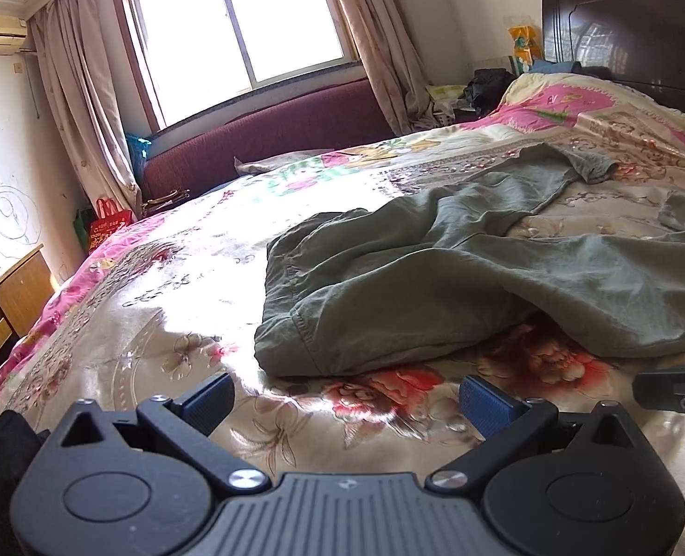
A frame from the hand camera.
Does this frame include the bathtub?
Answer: No
Find the maroon sofa and give the pixel.
Answer: (270, 137)
